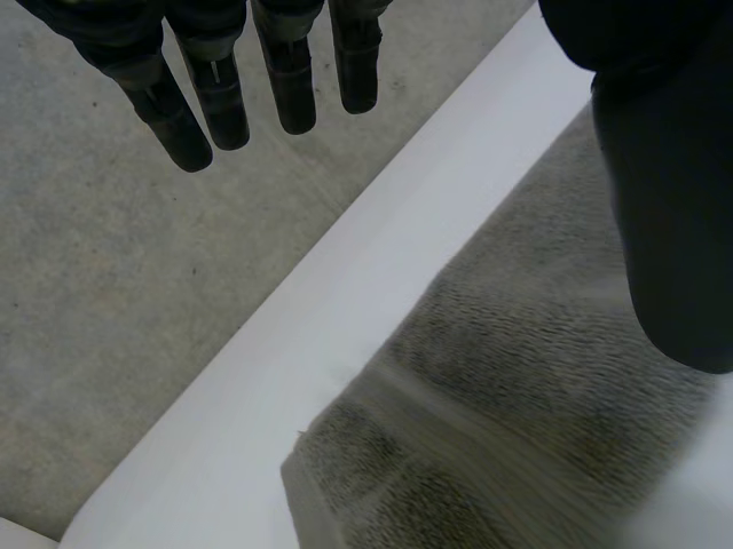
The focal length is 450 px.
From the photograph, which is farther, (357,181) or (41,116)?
(357,181)

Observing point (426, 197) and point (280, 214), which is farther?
point (280, 214)

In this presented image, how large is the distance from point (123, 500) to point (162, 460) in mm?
62

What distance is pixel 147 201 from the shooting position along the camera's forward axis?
0.569 meters

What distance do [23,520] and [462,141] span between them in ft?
2.350

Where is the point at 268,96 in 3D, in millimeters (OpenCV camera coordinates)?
(-138, -253, 623)

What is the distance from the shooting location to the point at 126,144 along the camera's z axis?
0.552 meters

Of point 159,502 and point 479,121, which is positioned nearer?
point 159,502

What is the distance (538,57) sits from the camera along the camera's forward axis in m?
0.598

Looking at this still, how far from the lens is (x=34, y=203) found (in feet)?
1.695

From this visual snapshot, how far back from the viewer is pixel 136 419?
1.943 feet

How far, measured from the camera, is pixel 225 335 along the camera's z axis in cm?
63.0

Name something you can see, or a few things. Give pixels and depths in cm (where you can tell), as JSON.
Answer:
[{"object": "grey floor", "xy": [127, 296], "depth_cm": 57.1}, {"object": "towel", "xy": [515, 423]}]

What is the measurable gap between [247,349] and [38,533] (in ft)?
1.112

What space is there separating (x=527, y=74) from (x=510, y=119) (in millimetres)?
115

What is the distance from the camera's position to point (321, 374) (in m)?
0.401

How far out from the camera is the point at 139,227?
22.37 inches

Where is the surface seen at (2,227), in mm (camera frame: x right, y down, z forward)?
(-414, -58, 506)
